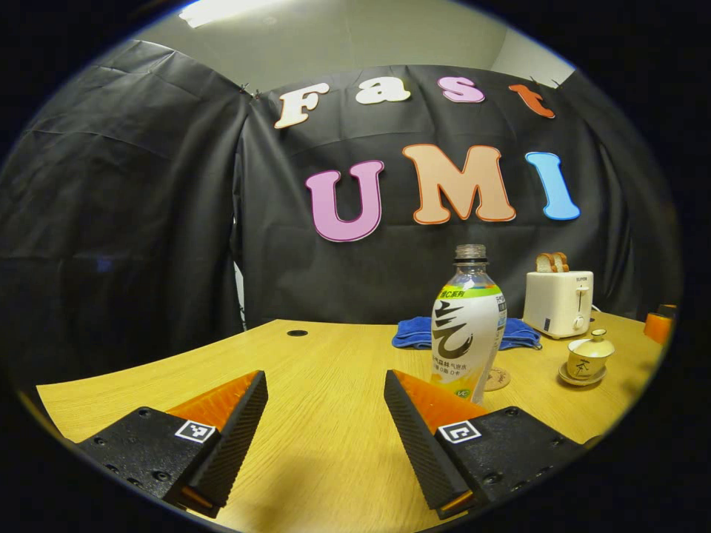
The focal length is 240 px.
Q1. How far back from the lens is the surface at x=392, y=120, in inches?
A1. I'd say 29.6 inches.

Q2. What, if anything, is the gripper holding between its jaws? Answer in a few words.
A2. Nothing, the jaws are empty

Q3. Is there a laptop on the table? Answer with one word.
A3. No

Q4. Camera distance of the round cork coaster at x=498, y=379, in inches?
A4. 10.9 inches, roughly.

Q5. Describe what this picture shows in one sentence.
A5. A fisheye view over an open two-jaw gripper shows a wooden table with a plastic bottle, a blue cloth, a cream toaster and a small lidded cup, in front of a black curtain with colourful letters on it.

Q6. Distance of the surface at x=308, y=198 from the lens, in inches?
A6. It's 34.0 inches away.

Q7. 10 inches — is the surface at x=503, y=155 closer than that to the camera? True or false?
A7. false

